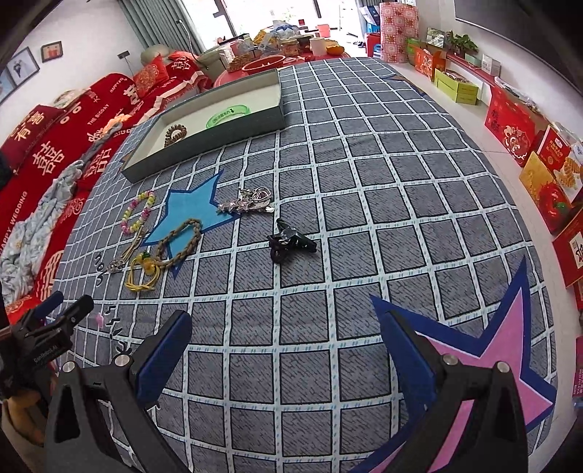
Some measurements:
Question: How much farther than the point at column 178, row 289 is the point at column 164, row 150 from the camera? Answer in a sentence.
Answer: With the point at column 178, row 289 set to zero depth, the point at column 164, row 150 sits at 8.5 centimeters.

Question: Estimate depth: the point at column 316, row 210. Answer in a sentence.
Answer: The z-distance from the camera to the point at column 316, row 210 is 18.9 centimeters.

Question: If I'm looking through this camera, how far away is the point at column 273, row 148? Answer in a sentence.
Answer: In camera coordinates, the point at column 273, row 148 has a depth of 24.9 centimeters.

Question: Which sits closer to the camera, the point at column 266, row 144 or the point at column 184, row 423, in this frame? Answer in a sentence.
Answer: Checking the point at column 266, row 144 against the point at column 184, row 423, the one with less depth is the point at column 184, row 423.

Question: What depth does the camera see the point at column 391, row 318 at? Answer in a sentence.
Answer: The point at column 391, row 318 is at a depth of 9.4 centimeters.

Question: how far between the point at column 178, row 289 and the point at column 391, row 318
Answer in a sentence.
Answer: Measured in 3D, the distance from the point at column 178, row 289 to the point at column 391, row 318 is 17.7 centimeters.

